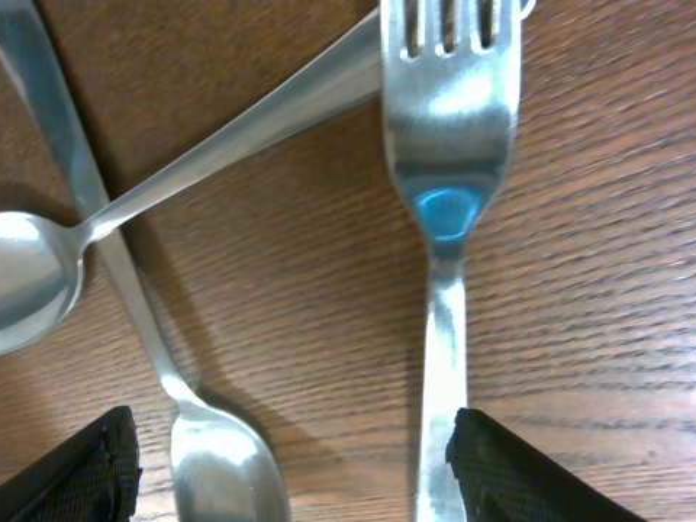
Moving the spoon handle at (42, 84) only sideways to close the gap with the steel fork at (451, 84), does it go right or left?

right

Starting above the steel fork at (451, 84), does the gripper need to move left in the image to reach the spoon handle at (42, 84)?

yes

